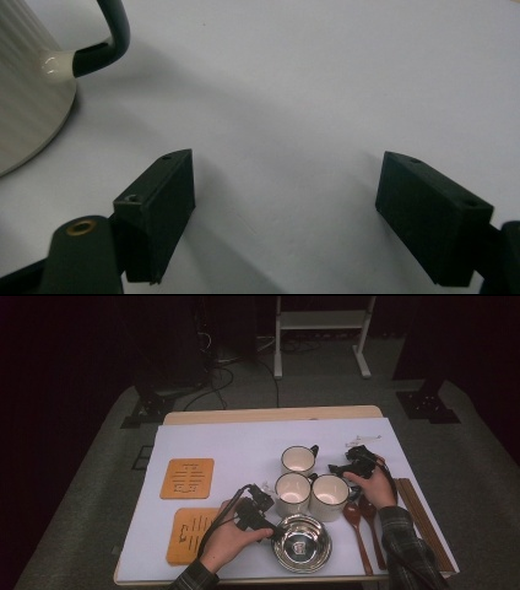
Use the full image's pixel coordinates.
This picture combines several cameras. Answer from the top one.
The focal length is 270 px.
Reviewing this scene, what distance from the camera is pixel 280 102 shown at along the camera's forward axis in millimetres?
127

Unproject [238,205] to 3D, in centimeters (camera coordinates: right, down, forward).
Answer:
(-0.8, 2.2, 10.2)

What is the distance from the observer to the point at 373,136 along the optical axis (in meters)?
0.118

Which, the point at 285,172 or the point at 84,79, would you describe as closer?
the point at 285,172

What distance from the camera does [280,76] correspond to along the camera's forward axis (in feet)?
0.446

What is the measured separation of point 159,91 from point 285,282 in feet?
0.335

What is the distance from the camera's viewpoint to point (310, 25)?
15.7cm

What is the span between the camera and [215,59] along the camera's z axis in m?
0.142

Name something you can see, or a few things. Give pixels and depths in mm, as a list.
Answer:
- cup handle (105, 42): 100 mm

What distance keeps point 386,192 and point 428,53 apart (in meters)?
0.105

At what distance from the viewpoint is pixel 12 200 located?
0.339ft

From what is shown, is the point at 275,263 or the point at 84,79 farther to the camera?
the point at 84,79

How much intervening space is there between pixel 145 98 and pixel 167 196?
0.252ft

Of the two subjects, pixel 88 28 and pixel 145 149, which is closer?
pixel 145 149

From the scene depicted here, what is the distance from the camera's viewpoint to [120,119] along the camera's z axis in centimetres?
12.2

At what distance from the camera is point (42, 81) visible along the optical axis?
0.101 meters

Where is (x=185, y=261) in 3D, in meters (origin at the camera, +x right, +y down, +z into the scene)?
(-0.026, 0.040, 0.092)

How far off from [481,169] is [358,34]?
0.092m
